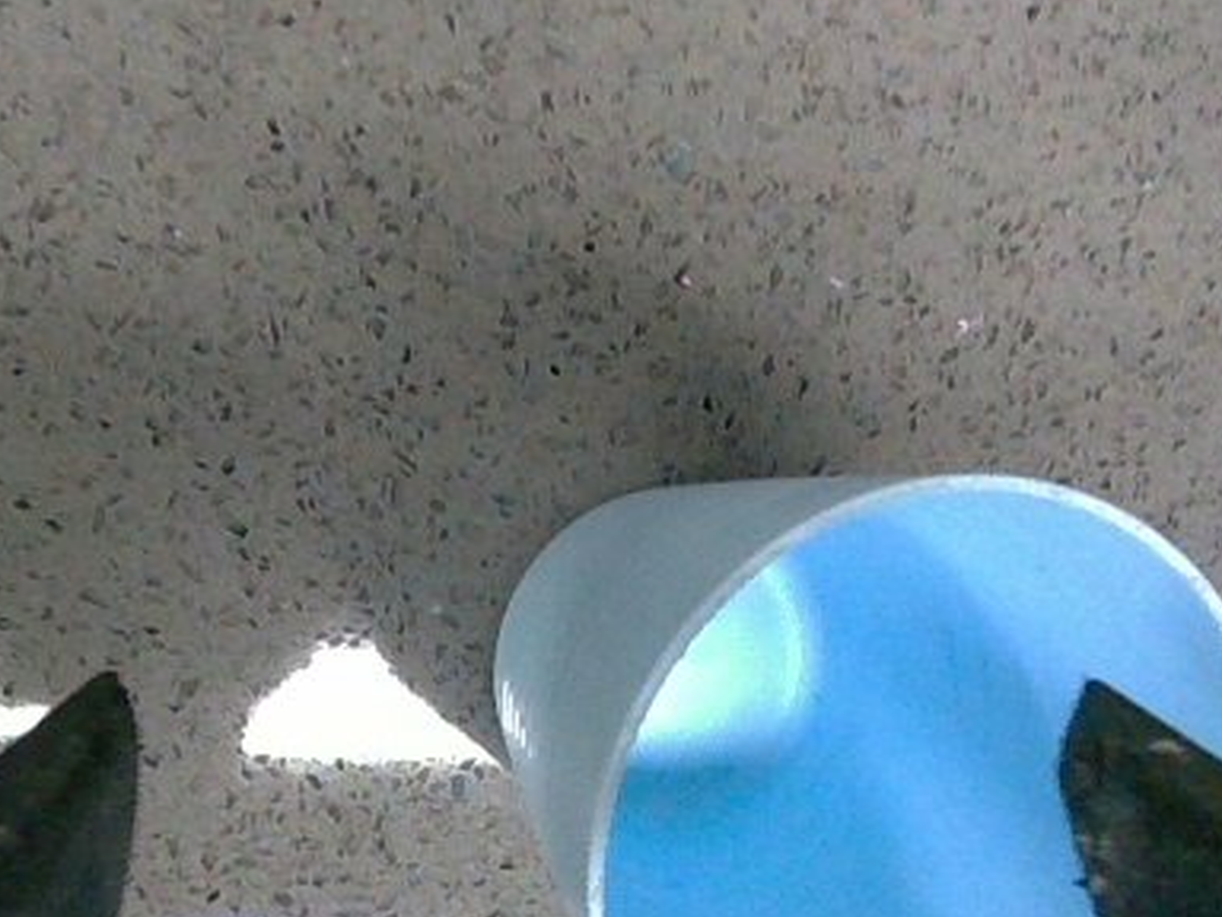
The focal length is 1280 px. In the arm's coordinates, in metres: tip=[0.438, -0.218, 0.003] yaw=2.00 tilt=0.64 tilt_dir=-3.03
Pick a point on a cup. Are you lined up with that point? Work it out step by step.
Cup: at (889, 893)
Where the gripper would land if it went straight down: (380, 660)
Gap right in the picture ≈ 0.059 m
Gap up in the picture ≈ -0.027 m
Picture right, in the arm's axes = (cos(yaw), sin(yaw)) = (cos(2.00), sin(2.00)) = (-0.416, 0.909)
Picture up, in the arm's axes = (-sin(yaw), cos(yaw)) = (-0.909, -0.416)
Move = gap right · picture right + gap up · picture up = 0.059 · (-0.416, 0.909) + (-0.027) · (-0.909, -0.416) = (0.000, 0.065) m
Goal = tip + move = (0.438, -0.218) + (0.000, 0.065) = (0.438, -0.153) m
Distance to move = √(0.000² + 0.065²) = 0.065 m
Lined up (within 0.02 m)? 0.065 ≥ 0.02, so no
